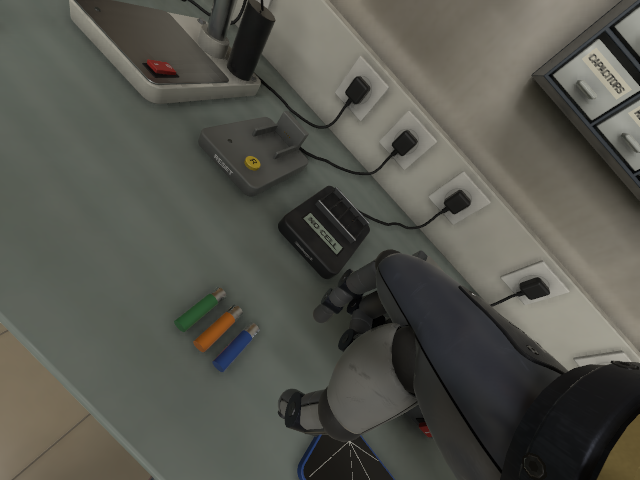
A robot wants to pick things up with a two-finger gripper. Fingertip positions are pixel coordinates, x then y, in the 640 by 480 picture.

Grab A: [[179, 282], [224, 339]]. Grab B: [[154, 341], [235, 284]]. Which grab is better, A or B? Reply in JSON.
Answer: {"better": "B", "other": "blocked"}

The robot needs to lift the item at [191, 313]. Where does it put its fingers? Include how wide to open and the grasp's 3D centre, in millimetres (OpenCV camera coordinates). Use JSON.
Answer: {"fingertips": [[168, 333], [227, 290]], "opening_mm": 66, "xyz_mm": [-116, 68, 252]}

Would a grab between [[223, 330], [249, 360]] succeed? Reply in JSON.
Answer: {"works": false, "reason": "blocked"}

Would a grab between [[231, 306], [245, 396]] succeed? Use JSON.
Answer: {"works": false, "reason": "blocked"}

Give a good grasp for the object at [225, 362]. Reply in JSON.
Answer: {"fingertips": [[207, 387], [261, 317]]}

